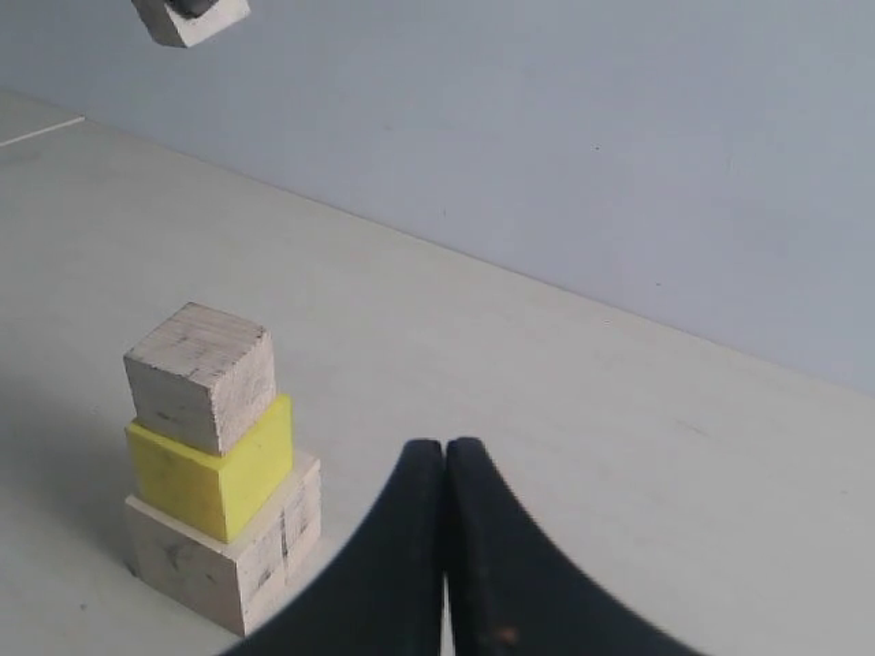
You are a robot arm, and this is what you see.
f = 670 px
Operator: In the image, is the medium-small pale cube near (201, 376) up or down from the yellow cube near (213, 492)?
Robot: up
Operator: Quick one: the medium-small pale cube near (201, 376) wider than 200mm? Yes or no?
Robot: no
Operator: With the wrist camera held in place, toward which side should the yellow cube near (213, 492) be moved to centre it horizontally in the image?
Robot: right
